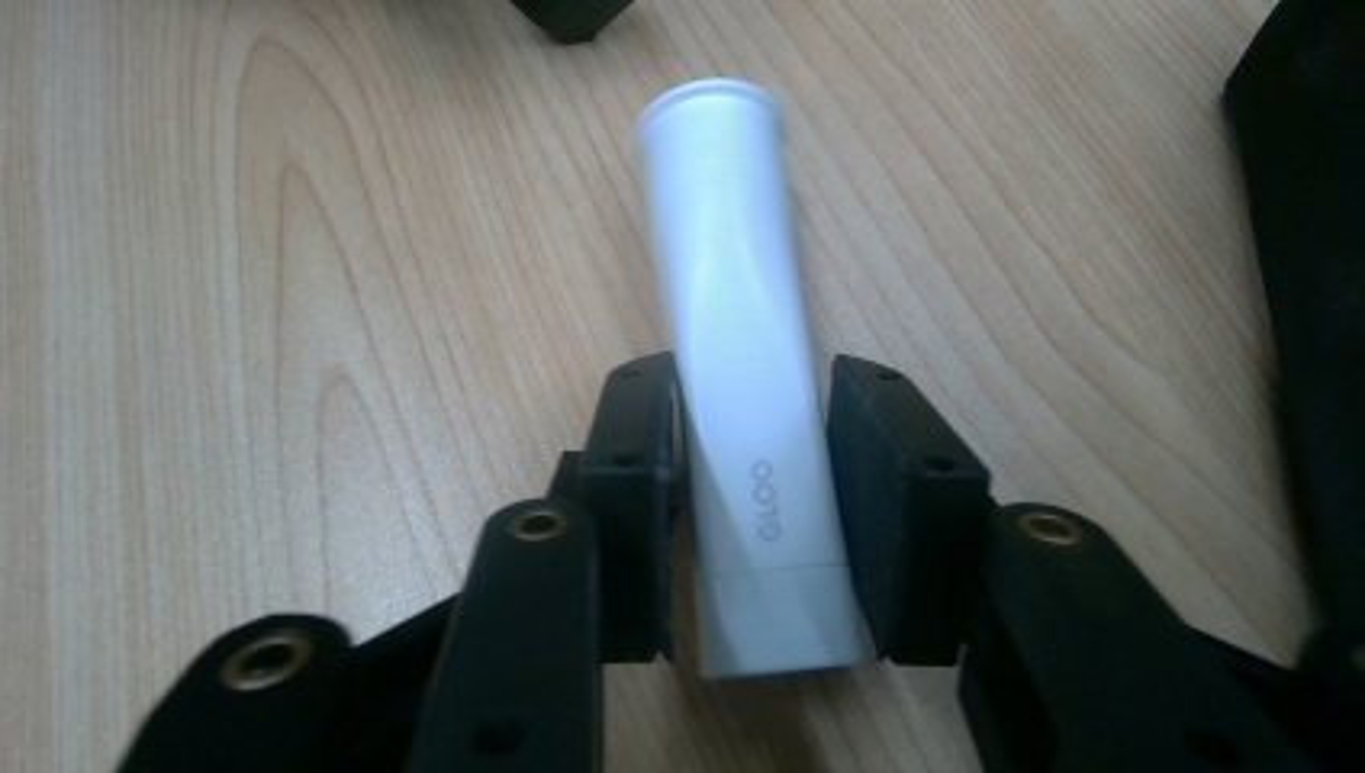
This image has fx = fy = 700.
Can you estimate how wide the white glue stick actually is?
18 mm
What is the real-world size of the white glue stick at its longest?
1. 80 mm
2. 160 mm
1. 80 mm
